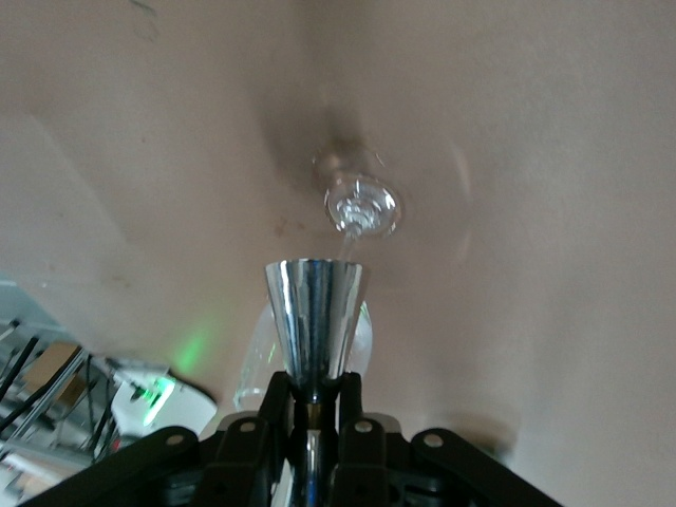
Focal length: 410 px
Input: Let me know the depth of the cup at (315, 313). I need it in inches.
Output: 5.7 inches
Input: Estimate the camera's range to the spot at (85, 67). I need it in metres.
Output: 0.331 metres
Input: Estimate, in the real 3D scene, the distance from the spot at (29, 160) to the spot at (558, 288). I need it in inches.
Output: 21.7 inches
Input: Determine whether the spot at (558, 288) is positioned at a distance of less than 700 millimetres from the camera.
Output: yes
